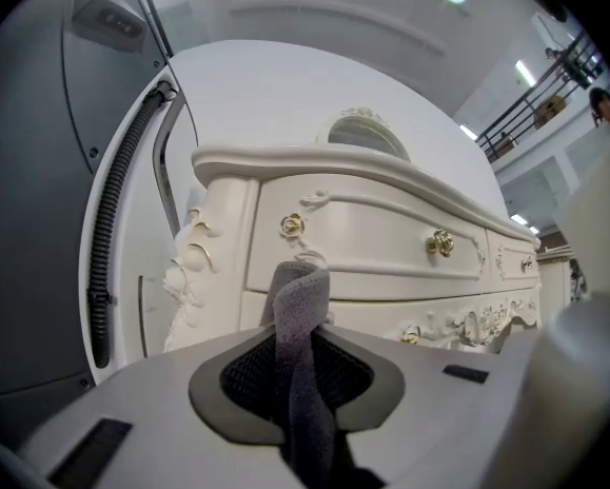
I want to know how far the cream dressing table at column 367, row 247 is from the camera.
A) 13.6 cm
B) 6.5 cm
A) 13.6 cm
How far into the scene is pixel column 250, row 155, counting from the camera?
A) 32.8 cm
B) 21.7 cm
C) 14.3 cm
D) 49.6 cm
C) 14.3 cm
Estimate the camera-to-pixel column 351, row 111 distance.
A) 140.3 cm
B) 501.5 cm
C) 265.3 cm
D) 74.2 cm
D) 74.2 cm
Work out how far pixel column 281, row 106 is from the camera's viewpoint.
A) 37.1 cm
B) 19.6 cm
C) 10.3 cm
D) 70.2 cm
D) 70.2 cm
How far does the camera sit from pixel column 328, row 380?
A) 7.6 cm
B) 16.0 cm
A) 7.6 cm
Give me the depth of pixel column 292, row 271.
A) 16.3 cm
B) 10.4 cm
B) 10.4 cm
